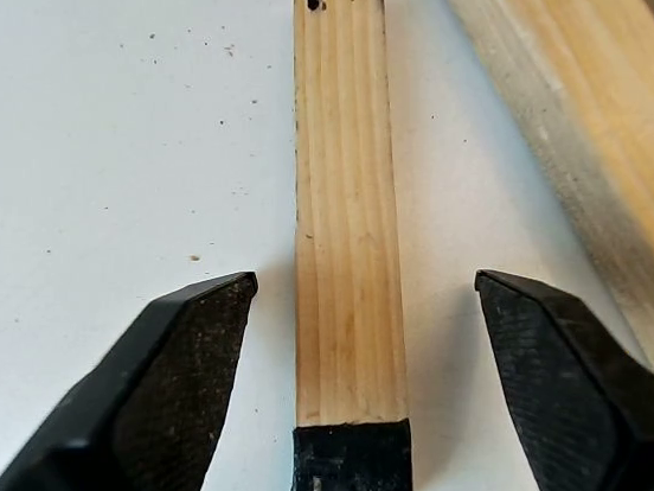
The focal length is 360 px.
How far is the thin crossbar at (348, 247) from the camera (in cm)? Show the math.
Physical size ≈ 2.6 cm
Edges: (295, 247), (397, 247)
Size in the image = 397 - 295 = 102 px
Depth = focal length × physical size / size in the image = 360 × 2.6 / 102 = 9.2 cm
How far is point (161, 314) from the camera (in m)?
0.07
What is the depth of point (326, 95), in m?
0.10
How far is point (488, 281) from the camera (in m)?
0.09
